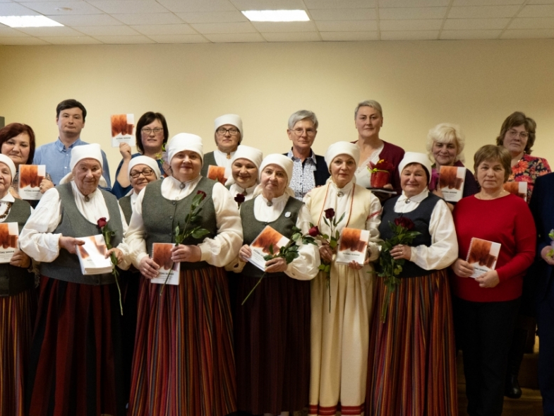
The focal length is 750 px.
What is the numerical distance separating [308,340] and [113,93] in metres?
6.38

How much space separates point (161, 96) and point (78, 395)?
20.3ft

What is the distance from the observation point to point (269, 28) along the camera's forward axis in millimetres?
8372

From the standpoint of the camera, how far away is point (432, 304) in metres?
3.90

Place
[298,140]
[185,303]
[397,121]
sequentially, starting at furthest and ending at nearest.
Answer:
[397,121], [298,140], [185,303]

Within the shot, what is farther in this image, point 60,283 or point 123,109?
point 123,109

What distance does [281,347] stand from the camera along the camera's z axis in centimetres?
386

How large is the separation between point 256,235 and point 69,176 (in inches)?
40.1

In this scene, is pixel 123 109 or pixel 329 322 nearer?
pixel 329 322

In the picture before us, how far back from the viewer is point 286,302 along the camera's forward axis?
152 inches

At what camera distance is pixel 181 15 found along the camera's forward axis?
7.74 metres

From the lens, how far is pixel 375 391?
396 cm

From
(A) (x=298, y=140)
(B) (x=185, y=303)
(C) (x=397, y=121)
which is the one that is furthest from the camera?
(C) (x=397, y=121)

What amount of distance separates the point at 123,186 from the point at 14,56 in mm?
5737

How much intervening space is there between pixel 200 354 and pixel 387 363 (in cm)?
98

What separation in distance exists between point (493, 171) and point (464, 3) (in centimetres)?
376

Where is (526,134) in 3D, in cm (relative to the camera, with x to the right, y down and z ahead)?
(149, -44, 460)

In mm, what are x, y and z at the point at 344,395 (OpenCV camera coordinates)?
(357, 1000, 3973)

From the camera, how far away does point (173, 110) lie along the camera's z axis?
9478mm

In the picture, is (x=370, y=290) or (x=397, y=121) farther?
(x=397, y=121)

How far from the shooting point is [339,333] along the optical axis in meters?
3.96

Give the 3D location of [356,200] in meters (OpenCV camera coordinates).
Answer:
(0.42, -0.04, 3.98)

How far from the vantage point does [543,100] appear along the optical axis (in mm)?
8931
